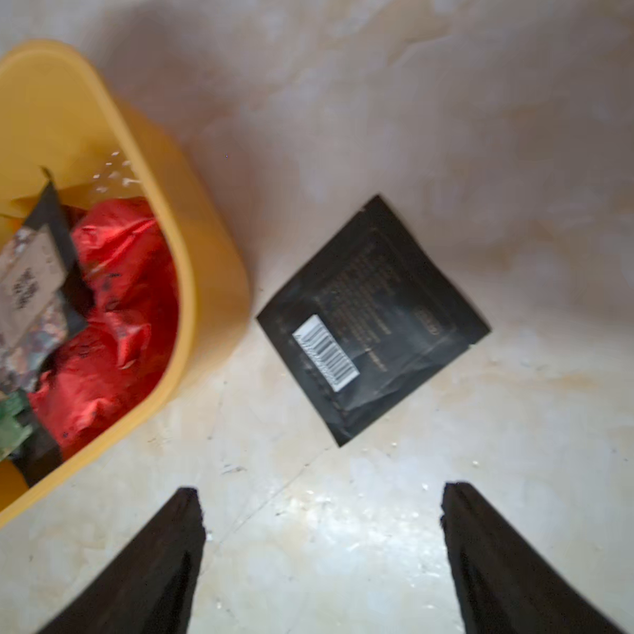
Q1. Planning a pinch grasp: is the black tea bag narrower than the 50 mm finger gap?
A1. no

Q2. Distance, the black tea bag at [374, 317] to the desk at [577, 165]? Answer in mm.
A2. around 103 mm

